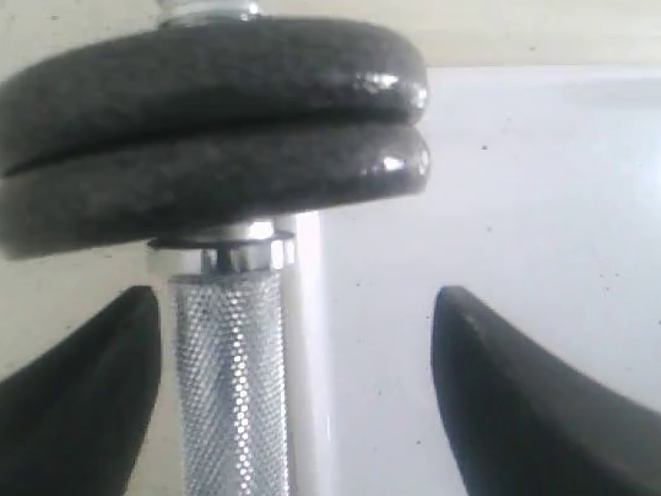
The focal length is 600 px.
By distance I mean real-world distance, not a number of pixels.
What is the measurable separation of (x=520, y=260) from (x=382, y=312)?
6.8 centimetres

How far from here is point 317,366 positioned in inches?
8.16

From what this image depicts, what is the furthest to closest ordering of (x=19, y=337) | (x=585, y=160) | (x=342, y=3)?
(x=585, y=160), (x=342, y=3), (x=19, y=337)

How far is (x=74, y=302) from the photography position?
0.17 m

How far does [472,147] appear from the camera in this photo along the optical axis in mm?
235

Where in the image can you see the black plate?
(204,73)

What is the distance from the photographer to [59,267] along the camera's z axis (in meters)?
0.17

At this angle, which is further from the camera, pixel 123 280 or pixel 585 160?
pixel 585 160

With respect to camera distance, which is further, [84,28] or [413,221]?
[413,221]

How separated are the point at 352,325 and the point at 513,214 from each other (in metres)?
0.08

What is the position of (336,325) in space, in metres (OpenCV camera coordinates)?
(0.002, 0.027, 0.211)

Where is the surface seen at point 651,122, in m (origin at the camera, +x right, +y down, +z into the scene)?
(0.147, -0.058, 0.282)

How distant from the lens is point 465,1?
23.0 cm

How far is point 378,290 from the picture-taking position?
0.22m

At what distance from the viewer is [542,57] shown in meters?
0.25

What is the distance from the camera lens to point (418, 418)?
22.9cm

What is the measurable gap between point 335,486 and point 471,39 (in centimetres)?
17.1

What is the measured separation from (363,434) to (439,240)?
0.07 meters
